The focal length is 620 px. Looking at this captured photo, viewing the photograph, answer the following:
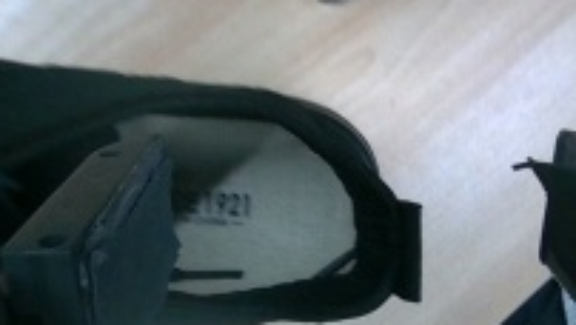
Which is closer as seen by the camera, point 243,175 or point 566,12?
point 243,175

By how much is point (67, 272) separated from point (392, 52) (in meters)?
0.206

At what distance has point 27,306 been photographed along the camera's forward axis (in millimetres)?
75

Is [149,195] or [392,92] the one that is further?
[392,92]

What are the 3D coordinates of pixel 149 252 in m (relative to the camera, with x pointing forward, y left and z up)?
(0.097, 0.021, -0.014)

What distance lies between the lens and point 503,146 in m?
0.265

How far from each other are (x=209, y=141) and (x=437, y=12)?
0.362 ft

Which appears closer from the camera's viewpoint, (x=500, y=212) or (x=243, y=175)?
(x=243, y=175)

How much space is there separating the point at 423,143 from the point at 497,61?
0.049 m

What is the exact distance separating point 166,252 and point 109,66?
15.6 centimetres

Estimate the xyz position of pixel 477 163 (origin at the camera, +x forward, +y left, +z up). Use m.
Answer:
(0.263, -0.082, -0.001)

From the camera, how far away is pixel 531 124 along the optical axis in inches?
10.49

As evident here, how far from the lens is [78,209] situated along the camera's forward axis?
3.30 inches

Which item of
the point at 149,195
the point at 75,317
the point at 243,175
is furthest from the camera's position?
the point at 243,175

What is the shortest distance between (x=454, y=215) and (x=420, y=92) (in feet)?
0.178

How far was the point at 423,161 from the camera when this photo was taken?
26.1 cm

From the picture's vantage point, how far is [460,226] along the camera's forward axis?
10.34 inches

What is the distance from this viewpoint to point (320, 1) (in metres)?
0.255

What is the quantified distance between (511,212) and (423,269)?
4.7 cm

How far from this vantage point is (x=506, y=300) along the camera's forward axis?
265 mm

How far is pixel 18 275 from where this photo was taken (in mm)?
74

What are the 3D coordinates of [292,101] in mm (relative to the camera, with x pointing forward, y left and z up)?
(246, -2, 24)

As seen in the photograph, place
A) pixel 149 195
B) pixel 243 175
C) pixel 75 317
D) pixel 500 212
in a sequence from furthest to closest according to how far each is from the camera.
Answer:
pixel 500 212 → pixel 243 175 → pixel 149 195 → pixel 75 317
